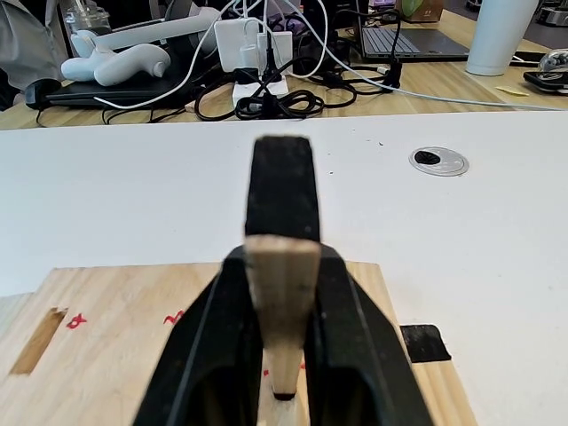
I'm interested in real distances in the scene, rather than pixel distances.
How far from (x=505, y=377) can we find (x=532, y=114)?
0.38 m

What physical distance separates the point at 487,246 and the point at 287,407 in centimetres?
18.7

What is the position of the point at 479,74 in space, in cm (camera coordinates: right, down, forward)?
(36.8, -29.1, 50.4)

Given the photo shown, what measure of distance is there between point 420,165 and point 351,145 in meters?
0.08

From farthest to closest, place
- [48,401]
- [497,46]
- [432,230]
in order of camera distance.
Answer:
[497,46] > [432,230] > [48,401]

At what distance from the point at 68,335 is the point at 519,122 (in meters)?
0.51

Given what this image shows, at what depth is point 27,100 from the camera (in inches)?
19.43

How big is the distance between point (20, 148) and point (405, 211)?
502mm

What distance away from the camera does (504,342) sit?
15.4cm

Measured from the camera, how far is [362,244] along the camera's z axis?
21.3 centimetres

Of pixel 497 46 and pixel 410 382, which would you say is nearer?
pixel 410 382

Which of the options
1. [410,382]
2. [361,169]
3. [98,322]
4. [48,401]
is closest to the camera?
[410,382]

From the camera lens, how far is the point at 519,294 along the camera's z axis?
0.17 metres

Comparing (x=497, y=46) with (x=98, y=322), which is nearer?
(x=98, y=322)

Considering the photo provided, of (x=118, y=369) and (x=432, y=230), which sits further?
(x=432, y=230)

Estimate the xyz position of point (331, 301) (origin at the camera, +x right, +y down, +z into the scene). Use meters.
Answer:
(0.012, 0.018, 0.066)

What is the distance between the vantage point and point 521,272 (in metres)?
0.19

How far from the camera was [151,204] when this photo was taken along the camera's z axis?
26.7 centimetres

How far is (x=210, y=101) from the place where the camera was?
18.58 inches

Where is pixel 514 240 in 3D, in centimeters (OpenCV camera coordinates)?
(17.8, 0.9, 20.8)

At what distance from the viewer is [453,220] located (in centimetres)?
22.7

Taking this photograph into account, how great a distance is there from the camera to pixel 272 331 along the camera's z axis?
0.07 metres
